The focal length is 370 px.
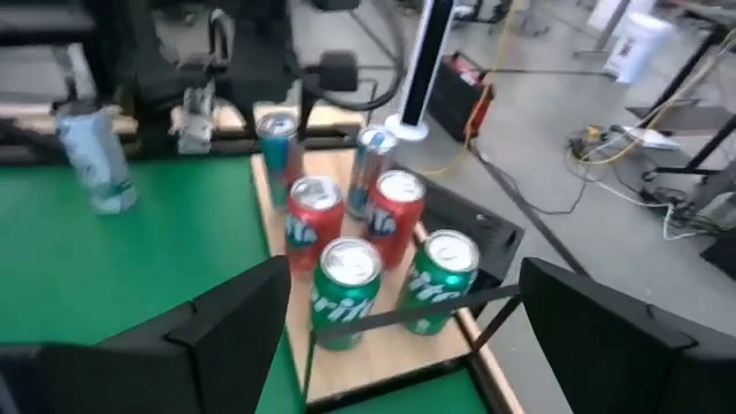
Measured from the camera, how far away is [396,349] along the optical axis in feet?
1.357

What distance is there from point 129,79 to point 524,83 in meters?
3.730

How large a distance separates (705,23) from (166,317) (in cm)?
346.6

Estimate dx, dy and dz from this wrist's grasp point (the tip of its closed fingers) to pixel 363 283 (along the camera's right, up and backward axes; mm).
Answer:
(-18, -48, -215)

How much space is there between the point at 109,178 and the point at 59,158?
16.2 centimetres

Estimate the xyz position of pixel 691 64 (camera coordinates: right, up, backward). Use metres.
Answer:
(2.304, 1.031, -2.646)

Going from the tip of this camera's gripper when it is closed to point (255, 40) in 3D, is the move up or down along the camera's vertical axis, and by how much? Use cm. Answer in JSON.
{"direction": "up", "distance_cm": 17.2}

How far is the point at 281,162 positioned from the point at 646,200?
2831 millimetres

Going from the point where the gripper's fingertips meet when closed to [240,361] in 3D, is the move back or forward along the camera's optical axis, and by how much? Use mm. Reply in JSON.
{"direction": "back", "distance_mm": 34}

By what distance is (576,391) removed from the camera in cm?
8.1

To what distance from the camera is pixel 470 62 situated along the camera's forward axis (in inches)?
99.06

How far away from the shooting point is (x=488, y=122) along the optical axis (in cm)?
287.1

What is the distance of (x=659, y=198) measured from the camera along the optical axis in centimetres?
248.1

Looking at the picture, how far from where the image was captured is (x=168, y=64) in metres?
0.556

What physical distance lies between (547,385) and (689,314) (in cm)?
100.5

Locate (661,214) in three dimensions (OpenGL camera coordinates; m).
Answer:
(1.897, -0.045, -2.404)

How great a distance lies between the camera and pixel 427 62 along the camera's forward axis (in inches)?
87.44

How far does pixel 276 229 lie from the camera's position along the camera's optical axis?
20.02 inches

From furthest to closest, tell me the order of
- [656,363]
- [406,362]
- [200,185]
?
1. [200,185]
2. [406,362]
3. [656,363]

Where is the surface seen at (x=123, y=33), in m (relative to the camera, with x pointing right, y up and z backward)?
(-0.351, 0.244, -0.515)

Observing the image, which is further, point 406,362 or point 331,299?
point 406,362

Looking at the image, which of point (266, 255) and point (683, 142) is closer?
point (266, 255)

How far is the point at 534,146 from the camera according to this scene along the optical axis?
274.0 centimetres

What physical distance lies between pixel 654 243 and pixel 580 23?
4.459m

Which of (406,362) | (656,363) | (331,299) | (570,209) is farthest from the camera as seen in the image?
(570,209)

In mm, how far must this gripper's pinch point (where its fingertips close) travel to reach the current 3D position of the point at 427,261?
258

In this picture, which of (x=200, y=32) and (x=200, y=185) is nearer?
(x=200, y=185)
